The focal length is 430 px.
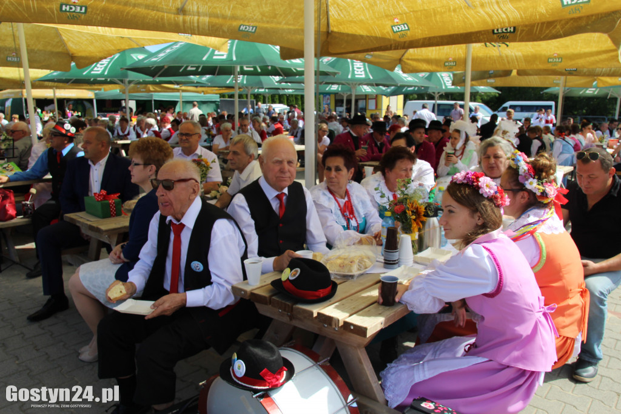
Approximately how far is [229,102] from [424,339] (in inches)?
1233

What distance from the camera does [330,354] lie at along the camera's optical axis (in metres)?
2.42

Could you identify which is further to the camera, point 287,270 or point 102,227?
point 102,227

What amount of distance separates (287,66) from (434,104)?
70.4 feet

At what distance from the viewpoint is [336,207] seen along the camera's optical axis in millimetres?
3654

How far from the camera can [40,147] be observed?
260 inches

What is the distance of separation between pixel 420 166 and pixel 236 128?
6.55 m

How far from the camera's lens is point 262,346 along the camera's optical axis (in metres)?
1.85

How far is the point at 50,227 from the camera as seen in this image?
395 cm

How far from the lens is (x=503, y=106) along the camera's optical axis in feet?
96.1

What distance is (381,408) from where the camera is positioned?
7.04 ft

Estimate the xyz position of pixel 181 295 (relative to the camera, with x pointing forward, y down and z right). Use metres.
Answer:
(2.37, 0.49, -0.71)

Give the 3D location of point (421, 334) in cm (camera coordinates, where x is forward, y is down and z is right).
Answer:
(300, 88, 78)

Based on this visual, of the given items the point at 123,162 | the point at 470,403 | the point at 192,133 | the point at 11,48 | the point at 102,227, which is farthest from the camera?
the point at 11,48

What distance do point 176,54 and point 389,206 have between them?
6463mm

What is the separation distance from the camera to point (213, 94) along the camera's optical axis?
3014cm

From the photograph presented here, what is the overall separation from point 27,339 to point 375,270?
9.65 feet

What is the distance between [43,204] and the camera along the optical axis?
5270 millimetres

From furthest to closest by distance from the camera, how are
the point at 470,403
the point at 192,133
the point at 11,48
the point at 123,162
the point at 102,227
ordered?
the point at 11,48, the point at 192,133, the point at 123,162, the point at 102,227, the point at 470,403

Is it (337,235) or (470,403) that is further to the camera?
(337,235)

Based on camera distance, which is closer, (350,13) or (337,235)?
(337,235)

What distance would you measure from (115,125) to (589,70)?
622 inches

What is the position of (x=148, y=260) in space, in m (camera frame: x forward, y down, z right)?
(2.79, 0.34, -1.05)
